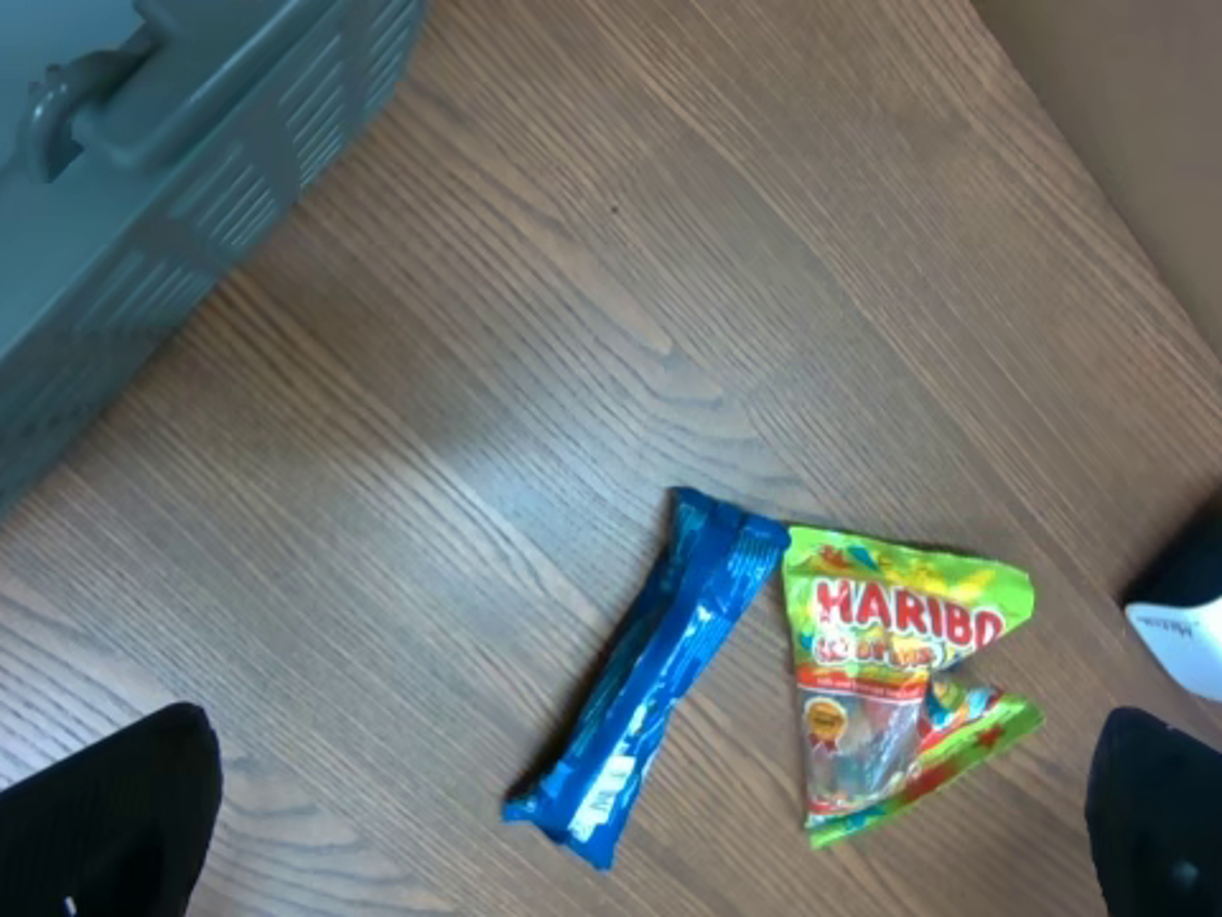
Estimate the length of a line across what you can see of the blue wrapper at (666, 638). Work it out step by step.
True size: about 18.5 cm
Edges: (555, 841), (738, 509)
Apparent size = sqrt((738 - 555)^2 + (841 - 509)^2) = 379 px
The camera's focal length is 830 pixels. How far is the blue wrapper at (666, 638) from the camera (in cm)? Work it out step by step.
Depth = focal length * true size / apparent size = 830 * 18.5 / 379 = 40.5 cm
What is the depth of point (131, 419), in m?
0.358
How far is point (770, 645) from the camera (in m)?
0.453
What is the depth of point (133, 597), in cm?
36.6
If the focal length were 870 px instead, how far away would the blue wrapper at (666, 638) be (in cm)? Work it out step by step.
Depth = focal length * true size / apparent size = 870 * 18.5 / 379 = 42.5 cm
